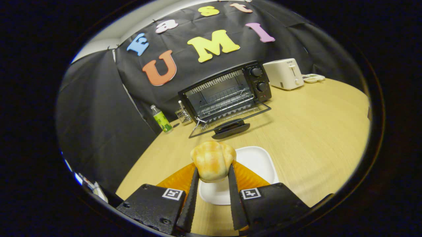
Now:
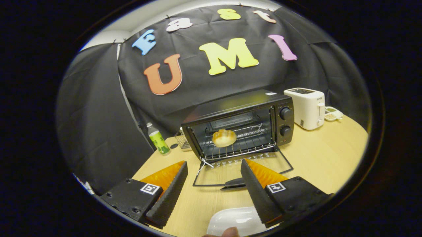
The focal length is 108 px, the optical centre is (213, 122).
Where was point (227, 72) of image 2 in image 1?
[214, 58]
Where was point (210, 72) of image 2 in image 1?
[199, 60]
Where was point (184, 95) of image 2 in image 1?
[180, 82]
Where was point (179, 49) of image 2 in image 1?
[170, 46]
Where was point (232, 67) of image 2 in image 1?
[218, 53]
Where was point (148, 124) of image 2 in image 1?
[152, 106]
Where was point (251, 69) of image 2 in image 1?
[234, 53]
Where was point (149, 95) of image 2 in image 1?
[149, 88]
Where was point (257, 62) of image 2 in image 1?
[238, 47]
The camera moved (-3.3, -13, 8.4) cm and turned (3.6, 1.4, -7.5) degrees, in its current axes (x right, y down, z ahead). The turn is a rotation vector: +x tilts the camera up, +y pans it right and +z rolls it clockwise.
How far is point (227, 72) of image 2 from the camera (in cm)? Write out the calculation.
In image 1: (214, 58)
Lens distortion: too large to triangulate
Estimated depth ≈ 60.3 cm
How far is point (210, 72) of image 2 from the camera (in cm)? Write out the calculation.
In image 1: (199, 60)
Lens distortion: too large to triangulate
Estimated depth ≈ 61.4 cm
